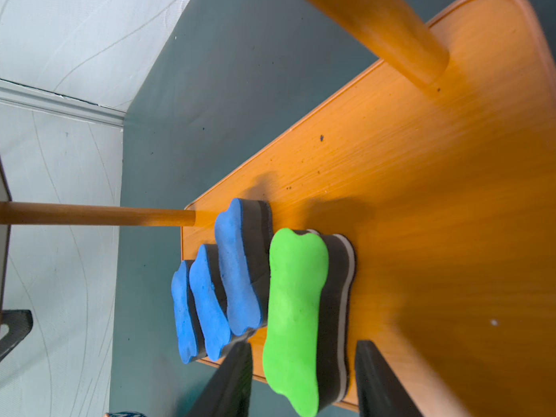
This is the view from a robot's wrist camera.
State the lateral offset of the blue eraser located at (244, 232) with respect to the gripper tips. Left 3 cm.
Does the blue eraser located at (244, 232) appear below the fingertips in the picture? No.
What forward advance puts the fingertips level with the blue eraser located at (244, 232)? ~7 cm.
